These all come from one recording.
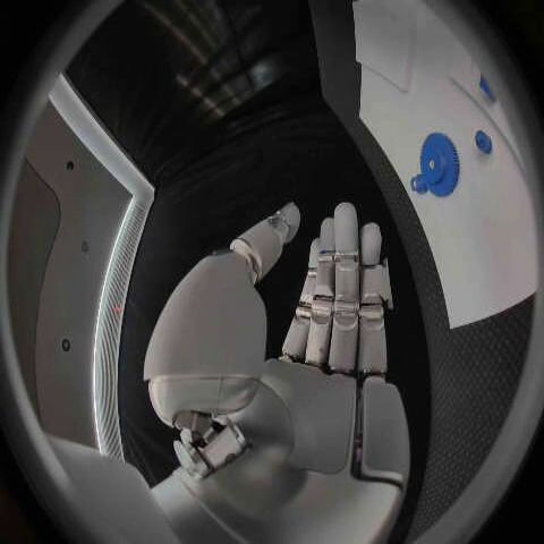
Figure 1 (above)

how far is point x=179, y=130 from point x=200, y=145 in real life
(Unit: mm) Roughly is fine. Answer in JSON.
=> {"answer_mm": 244}
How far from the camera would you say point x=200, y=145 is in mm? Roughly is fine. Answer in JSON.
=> {"answer_mm": 1166}
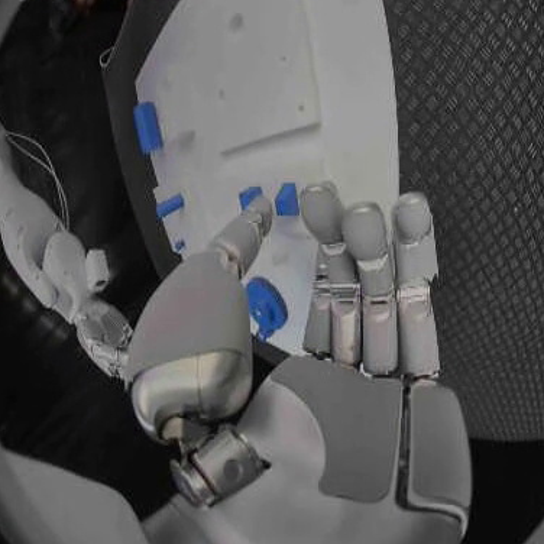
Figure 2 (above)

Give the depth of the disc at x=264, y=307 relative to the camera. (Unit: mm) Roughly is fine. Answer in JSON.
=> {"answer_mm": 225}
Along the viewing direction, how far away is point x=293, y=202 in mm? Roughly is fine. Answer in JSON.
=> {"answer_mm": 140}
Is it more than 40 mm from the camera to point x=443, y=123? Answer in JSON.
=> {"answer": true}
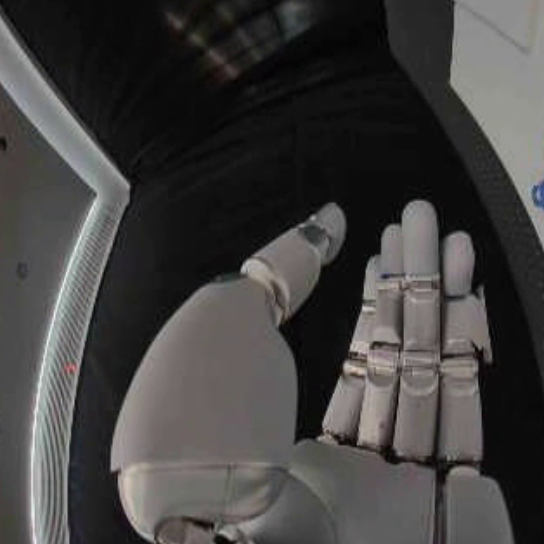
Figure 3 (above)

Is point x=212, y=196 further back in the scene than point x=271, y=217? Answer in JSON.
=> {"answer": true}
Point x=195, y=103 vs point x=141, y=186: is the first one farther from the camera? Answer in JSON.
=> {"answer": false}
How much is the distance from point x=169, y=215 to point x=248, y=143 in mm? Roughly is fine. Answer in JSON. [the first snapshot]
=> {"answer_mm": 839}
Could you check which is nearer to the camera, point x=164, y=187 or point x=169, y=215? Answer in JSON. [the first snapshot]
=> {"answer": "point x=169, y=215"}
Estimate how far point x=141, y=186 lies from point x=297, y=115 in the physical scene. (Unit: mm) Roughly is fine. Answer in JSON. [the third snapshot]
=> {"answer_mm": 1232}
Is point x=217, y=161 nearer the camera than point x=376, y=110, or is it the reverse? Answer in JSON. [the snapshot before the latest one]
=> {"answer": "point x=376, y=110"}
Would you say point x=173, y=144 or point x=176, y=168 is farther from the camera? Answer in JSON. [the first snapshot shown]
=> {"answer": "point x=176, y=168"}
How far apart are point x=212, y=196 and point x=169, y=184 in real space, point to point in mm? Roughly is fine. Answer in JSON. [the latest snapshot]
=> {"answer_mm": 474}
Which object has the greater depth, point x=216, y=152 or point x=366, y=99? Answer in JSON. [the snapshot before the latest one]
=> {"answer": "point x=216, y=152"}
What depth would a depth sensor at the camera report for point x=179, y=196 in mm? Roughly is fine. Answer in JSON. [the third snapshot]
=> {"answer_mm": 1278}
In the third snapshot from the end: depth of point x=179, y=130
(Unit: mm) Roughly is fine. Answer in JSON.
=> {"answer_mm": 972}
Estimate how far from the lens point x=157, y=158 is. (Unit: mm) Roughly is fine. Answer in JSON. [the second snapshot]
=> {"answer_mm": 289}
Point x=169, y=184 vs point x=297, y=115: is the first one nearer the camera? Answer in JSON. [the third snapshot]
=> {"answer": false}
